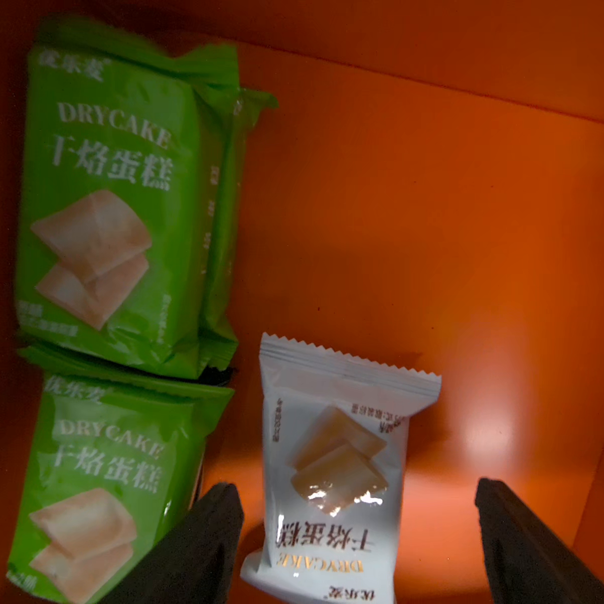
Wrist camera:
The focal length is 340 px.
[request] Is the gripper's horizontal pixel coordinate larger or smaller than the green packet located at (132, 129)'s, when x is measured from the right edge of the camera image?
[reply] smaller
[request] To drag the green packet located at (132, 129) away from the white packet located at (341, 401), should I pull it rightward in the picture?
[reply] no
